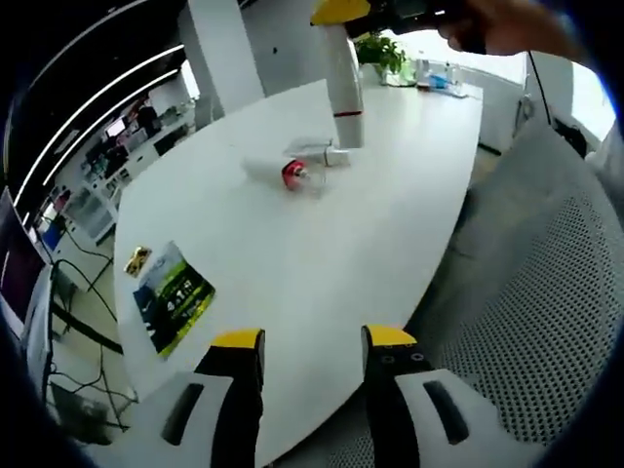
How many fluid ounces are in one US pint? 16 fluid ounces
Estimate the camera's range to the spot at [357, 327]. 6.3 inches
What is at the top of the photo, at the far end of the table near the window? It is a leafy plant in a pot.
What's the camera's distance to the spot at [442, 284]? 6.7 inches
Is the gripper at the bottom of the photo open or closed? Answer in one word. Open
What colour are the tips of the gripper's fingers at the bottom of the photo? The tips of the fingers are yellow.
